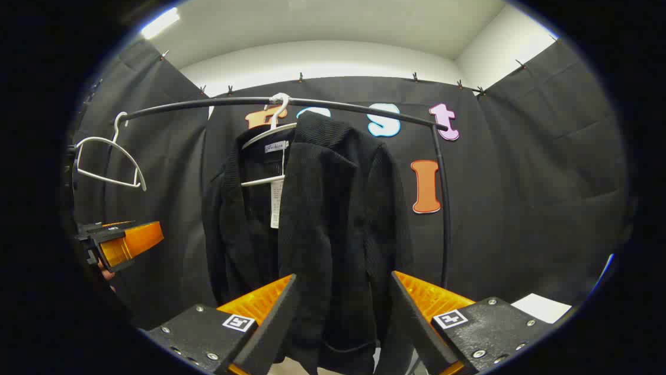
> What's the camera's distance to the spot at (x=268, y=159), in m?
0.324 metres
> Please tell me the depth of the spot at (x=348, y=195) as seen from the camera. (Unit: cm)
23.2 centimetres
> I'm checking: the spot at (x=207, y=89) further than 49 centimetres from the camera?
yes
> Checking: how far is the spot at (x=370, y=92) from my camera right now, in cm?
97.3 centimetres
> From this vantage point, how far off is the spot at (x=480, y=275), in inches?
30.9 inches
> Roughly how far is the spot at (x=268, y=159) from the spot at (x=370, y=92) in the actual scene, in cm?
93.2 centimetres
